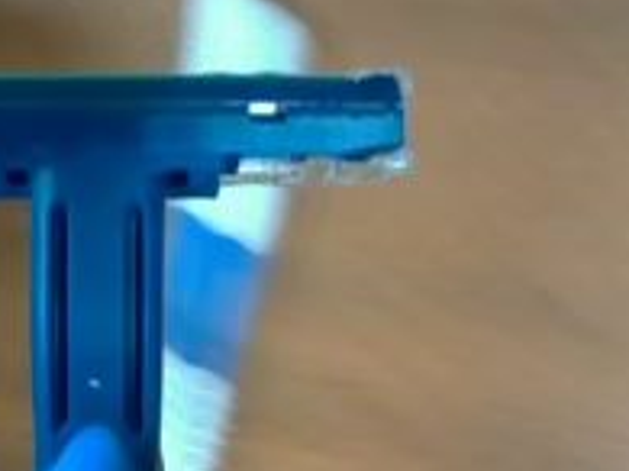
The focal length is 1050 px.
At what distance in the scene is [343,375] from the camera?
0.23m

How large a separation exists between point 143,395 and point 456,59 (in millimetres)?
145

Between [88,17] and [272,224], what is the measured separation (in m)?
0.06

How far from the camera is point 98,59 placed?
0.21 metres

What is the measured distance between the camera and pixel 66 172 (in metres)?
0.07

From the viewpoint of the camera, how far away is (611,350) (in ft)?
0.72

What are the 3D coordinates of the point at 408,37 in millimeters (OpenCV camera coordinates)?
(17, -38, 205)

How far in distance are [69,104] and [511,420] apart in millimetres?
174

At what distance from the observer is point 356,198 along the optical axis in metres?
0.22

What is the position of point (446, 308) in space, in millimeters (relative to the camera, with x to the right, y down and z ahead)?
(25, 14, 221)

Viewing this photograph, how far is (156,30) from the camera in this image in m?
0.21

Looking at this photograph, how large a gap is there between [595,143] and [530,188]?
0.047 ft

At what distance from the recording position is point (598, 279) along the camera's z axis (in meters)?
0.21

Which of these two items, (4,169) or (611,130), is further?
(611,130)

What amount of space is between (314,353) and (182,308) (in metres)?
0.03

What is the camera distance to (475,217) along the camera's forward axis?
214 mm

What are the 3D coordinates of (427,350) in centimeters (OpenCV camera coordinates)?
(2.2, 2.3, 22.4)

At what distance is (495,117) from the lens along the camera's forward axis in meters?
0.21

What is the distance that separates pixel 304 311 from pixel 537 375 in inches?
1.86
